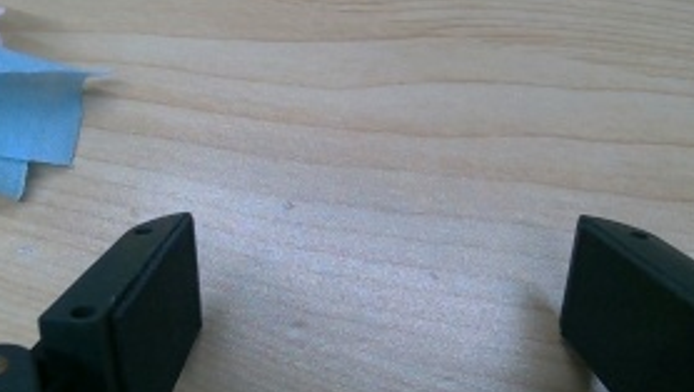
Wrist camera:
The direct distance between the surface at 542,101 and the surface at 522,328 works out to 0.057 metres.
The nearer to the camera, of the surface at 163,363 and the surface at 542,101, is the surface at 163,363.
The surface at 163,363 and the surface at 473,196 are 0.071 metres apart.
